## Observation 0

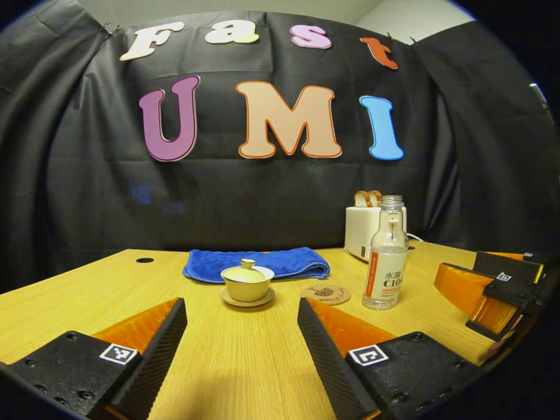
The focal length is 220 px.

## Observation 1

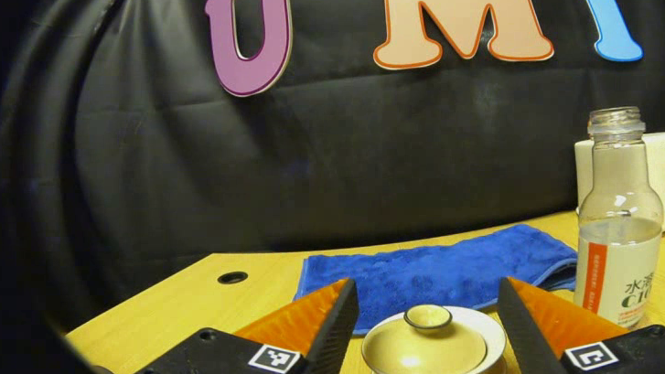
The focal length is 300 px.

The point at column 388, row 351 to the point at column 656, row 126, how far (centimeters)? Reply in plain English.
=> The distance is about 70.2 centimetres.
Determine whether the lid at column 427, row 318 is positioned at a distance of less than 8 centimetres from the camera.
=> no
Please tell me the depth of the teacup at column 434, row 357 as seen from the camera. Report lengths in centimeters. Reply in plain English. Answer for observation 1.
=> That's 12.1 centimetres.
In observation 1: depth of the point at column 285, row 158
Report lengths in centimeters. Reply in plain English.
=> Roughly 51.1 centimetres from the viewpoint.
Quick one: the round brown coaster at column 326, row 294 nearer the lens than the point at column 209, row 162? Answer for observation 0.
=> yes
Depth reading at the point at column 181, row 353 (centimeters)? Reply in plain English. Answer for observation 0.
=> About 17.3 centimetres.
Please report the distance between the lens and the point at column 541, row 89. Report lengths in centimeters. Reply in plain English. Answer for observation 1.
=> The depth is 38.2 centimetres.
